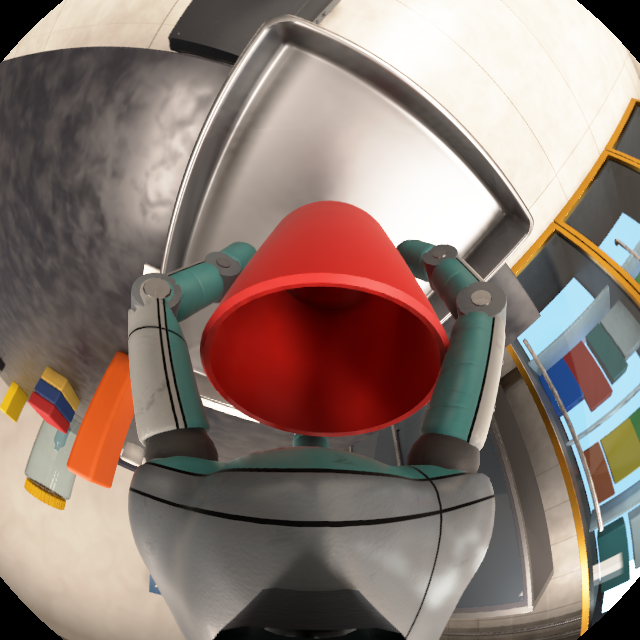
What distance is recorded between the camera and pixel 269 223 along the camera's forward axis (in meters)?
0.213

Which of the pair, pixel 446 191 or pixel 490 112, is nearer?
pixel 446 191

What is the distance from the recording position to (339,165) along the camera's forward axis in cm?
17.8

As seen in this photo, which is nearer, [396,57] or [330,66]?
[330,66]

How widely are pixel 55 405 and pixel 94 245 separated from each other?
0.611 m

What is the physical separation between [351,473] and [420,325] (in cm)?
7.7

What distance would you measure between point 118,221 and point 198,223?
11.3 centimetres

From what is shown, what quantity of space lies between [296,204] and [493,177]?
6.91 inches

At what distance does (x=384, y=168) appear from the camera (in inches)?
7.01

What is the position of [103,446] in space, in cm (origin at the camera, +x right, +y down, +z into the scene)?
(-32.9, 19.2, 23.7)

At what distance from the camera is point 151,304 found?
6.2cm

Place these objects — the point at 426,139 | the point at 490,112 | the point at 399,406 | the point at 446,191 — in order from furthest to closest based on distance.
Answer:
the point at 490,112, the point at 446,191, the point at 426,139, the point at 399,406

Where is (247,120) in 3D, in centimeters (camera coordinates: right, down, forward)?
(-5.8, -16.1, 14.7)

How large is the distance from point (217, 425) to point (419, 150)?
0.646 m

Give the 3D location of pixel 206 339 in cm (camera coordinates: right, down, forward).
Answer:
(-3.4, 0.6, 6.8)

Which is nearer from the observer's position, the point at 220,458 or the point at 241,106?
the point at 241,106

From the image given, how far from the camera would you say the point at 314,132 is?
15.8cm

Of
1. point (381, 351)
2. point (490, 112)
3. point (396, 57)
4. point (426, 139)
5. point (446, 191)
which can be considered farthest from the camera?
point (490, 112)

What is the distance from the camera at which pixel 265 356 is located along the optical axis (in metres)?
0.122

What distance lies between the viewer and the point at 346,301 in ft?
0.550

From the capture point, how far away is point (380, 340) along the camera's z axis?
13.1cm

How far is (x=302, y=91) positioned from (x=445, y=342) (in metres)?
0.202

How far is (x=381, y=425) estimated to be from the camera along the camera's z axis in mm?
100
